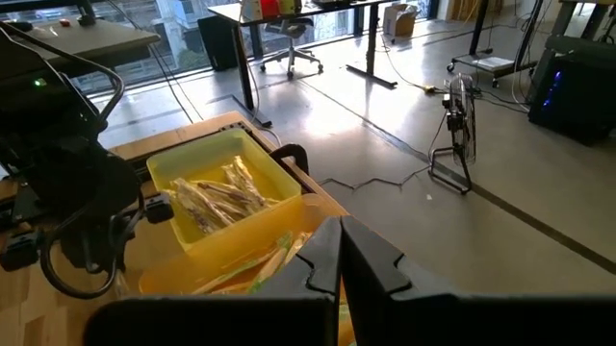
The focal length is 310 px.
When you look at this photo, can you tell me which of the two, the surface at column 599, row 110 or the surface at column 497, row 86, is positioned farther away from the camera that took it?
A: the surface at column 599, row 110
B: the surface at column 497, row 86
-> B
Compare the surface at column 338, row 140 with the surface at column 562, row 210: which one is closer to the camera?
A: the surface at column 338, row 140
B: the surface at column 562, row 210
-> B
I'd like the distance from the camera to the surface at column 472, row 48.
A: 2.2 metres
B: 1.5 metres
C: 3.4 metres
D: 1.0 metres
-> C
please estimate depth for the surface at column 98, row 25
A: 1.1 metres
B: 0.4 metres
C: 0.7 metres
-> A
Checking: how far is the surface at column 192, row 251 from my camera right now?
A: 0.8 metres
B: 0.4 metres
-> B
